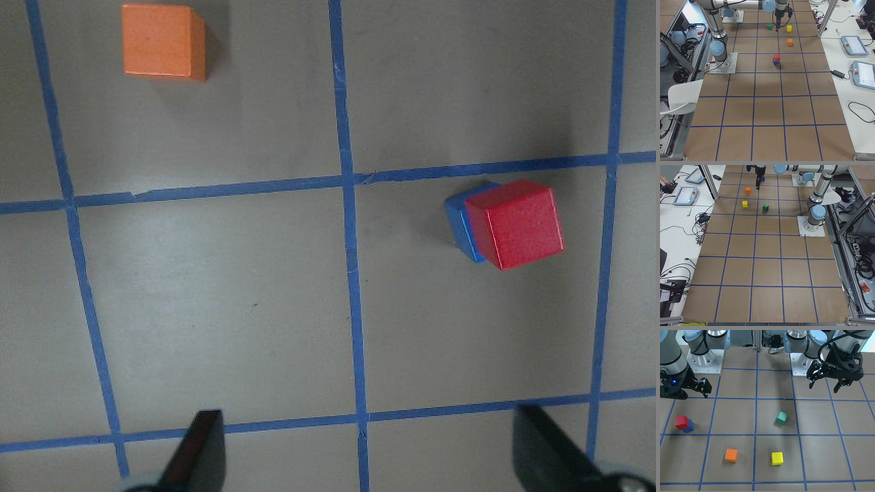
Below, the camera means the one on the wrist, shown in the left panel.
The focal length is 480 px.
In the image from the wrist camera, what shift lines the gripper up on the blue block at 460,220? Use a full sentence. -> The sideways and vertical offset from the gripper's axis to the blue block at 460,220 is 9.3 cm to the right and 5.3 cm up.
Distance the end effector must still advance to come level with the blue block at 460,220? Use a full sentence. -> Depth-wise, along the approach, the blue block at 460,220 lies in front of the fingers by 23.3 cm.
